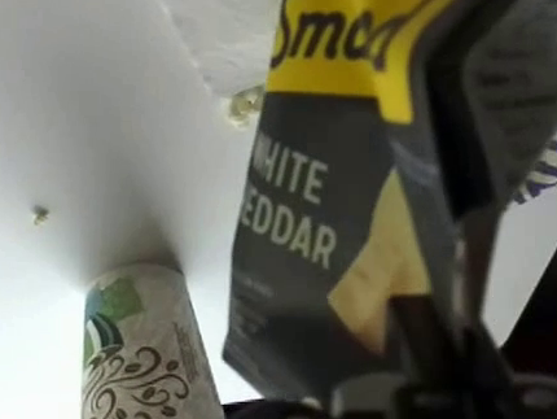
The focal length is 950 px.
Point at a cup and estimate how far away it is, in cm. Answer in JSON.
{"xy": [149, 410], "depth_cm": 48.2}
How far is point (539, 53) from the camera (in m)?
0.14
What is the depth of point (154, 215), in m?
0.50
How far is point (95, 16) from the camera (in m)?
0.38
